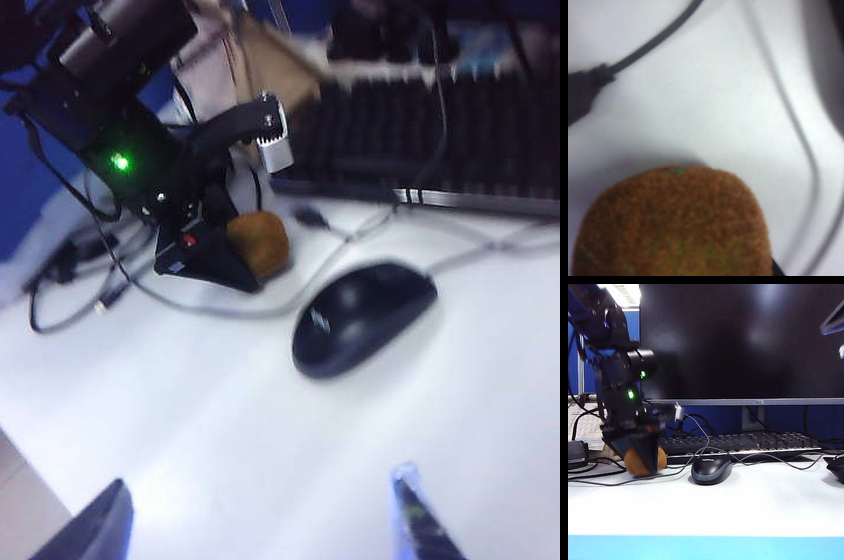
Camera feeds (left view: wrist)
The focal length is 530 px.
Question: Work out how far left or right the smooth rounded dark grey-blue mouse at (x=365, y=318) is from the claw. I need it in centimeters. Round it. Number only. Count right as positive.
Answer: 4

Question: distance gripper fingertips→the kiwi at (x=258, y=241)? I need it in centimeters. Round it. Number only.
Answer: 32

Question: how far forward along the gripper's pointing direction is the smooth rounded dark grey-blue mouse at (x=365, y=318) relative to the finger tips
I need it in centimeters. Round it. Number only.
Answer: 21

